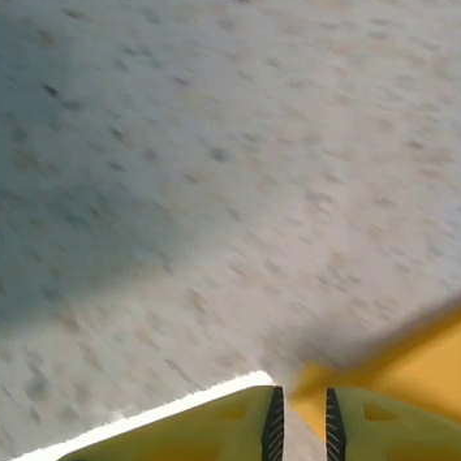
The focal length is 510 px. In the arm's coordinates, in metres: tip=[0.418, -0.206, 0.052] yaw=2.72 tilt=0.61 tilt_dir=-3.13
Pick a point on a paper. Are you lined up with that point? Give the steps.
Paper: at (442, 361)
Where the gripper would land, going straight down: (221, 331)
Error right in the image ~ 0.076 m
Error up in the image ~ -0.028 m
Image right, in the arm's axes = (cos(yaw), sin(yaw)) = (cos(2.72), sin(2.72)) = (-0.912, 0.409)
Image up, in the arm's axes = (-sin(yaw), cos(yaw)) = (-0.409, -0.912)
Move = error right * image right + error up * image up = 0.076 * (-0.912, 0.409) + (-0.028) * (-0.409, -0.912) = (-0.058, 0.057) m
Goal = tip + move = (0.418, -0.206) + (-0.058, 0.057) = (0.360, -0.149) m
Distance to move = sqrt((-0.058)**2 + 0.057**2) = 0.081 m
Lined up (within 0.02 m)? 0.081 >= 0.02, so no
